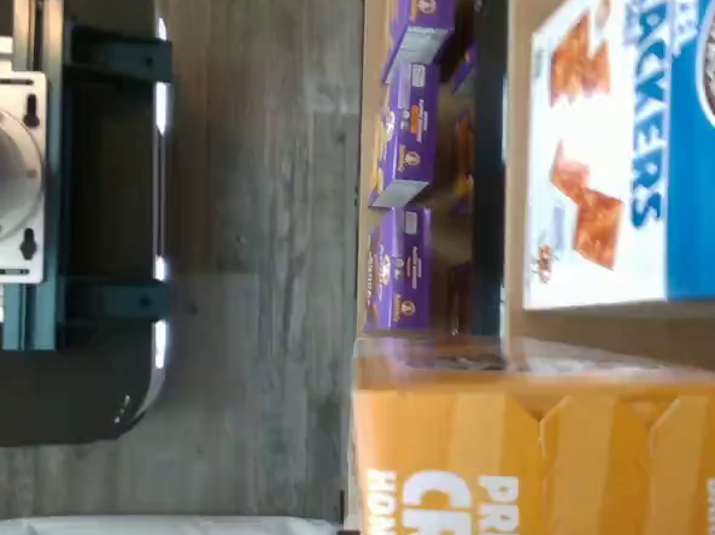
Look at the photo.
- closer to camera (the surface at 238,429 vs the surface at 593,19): surface at 593,19
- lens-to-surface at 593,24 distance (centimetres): 30.2
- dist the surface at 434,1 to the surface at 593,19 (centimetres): 59.0
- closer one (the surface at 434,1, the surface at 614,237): surface at 614,237
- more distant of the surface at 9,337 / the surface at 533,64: surface at 9,337
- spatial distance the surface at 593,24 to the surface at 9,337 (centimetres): 55.5
